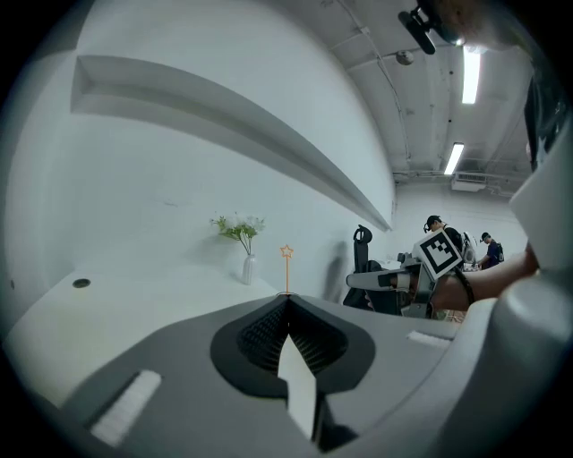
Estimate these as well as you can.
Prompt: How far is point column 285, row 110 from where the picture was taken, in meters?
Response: The depth of point column 285, row 110 is 0.488 meters.

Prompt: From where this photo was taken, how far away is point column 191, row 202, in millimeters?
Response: Point column 191, row 202 sits 441 millimeters from the camera.

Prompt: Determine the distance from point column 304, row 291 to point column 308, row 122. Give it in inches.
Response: The distance from point column 304, row 291 to point column 308, row 122 is 43.3 inches.

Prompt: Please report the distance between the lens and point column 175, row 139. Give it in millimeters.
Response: In this image, the depth of point column 175, row 139 is roughly 360 millimeters.

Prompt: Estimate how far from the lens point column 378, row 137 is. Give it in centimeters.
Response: Point column 378, row 137 has a depth from the camera of 179.9 centimeters.

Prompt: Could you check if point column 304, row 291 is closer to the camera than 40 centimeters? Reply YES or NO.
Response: NO

